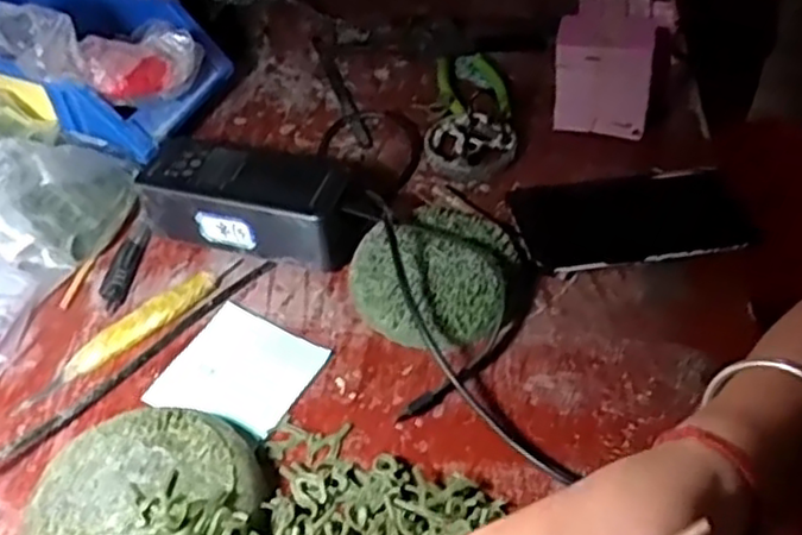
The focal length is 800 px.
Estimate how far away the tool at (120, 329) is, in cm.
47.0
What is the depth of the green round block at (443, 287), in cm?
49.8
